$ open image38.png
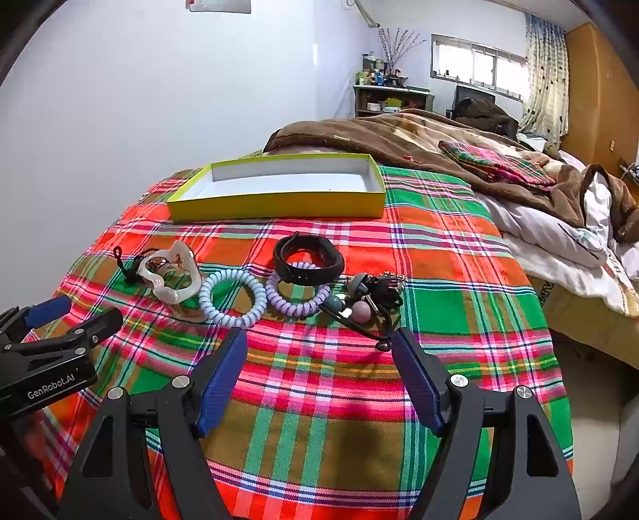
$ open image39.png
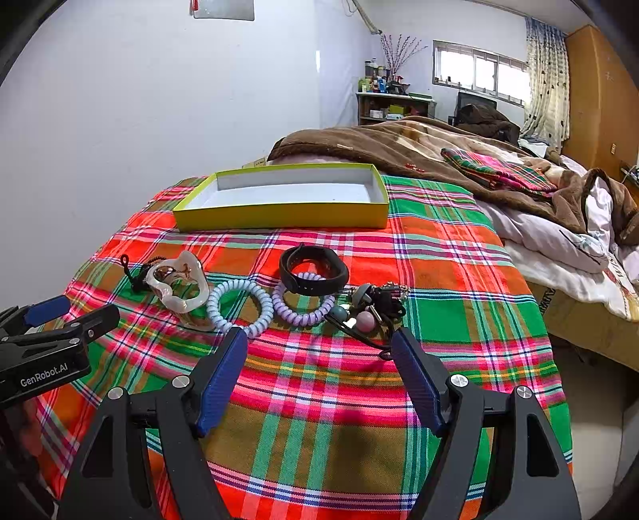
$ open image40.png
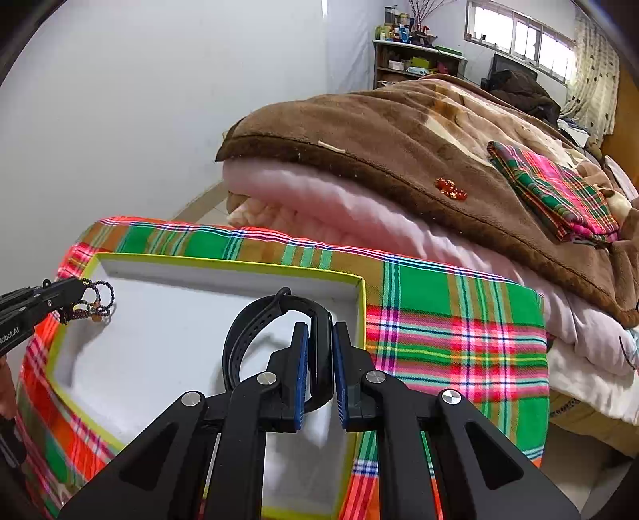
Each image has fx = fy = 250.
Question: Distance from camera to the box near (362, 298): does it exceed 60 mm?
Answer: yes

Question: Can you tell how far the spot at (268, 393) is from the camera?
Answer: 72 mm

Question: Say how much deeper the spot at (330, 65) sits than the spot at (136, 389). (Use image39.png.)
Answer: 1310 mm

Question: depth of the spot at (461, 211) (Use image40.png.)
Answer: 272 mm

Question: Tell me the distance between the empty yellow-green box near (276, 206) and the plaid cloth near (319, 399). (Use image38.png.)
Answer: 208 mm

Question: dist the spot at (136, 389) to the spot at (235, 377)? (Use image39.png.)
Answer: 117 mm

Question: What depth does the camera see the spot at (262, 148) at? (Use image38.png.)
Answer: 1287 mm

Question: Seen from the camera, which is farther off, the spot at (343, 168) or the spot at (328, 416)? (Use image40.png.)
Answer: the spot at (343, 168)

